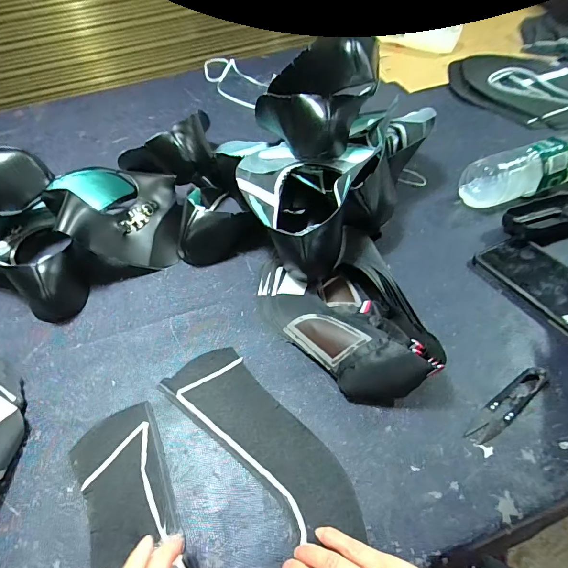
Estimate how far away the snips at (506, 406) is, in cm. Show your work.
Opposite edges: (473, 442), (545, 370)
Real span ≈ 9.1 cm
Apparent span = √((545 - 473)² + (442 - 370)²) = 102 px
Focal length ≈ 370 px
Distance = focal length · real span / apparent span = 370 · 9.1 / 102 = 33.0 cm
